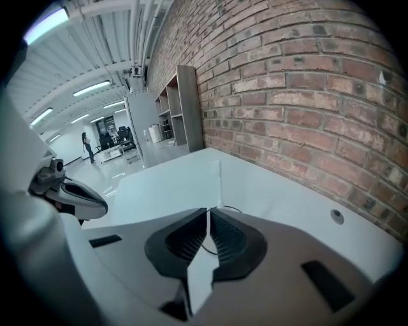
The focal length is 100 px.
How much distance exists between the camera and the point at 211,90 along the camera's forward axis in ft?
1.545

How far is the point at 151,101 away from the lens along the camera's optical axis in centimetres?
130.0

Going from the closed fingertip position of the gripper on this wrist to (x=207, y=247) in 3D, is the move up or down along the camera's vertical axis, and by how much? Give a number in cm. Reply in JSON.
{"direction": "down", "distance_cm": 12.7}

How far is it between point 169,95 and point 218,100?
474mm

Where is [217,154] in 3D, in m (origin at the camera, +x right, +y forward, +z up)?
(0.065, 0.558, 0.046)

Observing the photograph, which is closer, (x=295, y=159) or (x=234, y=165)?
(x=295, y=159)

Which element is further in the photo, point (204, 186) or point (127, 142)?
point (127, 142)

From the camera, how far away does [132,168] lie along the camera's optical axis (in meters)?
2.181

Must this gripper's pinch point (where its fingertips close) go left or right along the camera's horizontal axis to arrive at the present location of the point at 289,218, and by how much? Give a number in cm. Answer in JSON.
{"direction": "right", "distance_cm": 22.2}

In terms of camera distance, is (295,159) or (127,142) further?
(127,142)

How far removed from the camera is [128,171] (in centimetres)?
210.0

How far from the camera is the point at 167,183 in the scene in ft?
1.227

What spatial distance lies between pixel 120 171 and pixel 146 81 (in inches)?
109.55

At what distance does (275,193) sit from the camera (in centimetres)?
26.3

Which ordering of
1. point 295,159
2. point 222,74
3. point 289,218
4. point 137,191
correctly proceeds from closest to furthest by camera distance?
point 289,218 < point 295,159 < point 137,191 < point 222,74

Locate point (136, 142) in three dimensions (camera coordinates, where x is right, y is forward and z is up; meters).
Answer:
(-1.165, 1.386, 0.333)

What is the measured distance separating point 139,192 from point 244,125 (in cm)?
52.3

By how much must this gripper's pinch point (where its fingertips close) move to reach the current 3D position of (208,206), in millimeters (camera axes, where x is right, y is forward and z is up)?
(12, 156, -72)

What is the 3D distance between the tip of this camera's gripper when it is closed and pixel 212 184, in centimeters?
24.2

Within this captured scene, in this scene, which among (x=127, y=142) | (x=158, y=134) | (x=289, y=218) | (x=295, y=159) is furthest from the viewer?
(x=127, y=142)

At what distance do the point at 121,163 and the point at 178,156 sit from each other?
322.1 cm

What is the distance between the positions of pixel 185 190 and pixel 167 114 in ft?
3.598

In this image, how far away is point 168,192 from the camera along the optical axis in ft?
1.087

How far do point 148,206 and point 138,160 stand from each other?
2.977 m

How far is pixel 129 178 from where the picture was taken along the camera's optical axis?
0.432 metres

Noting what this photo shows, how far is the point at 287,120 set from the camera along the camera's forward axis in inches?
9.79

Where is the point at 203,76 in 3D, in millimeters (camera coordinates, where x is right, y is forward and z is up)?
(-17, 469, 519)
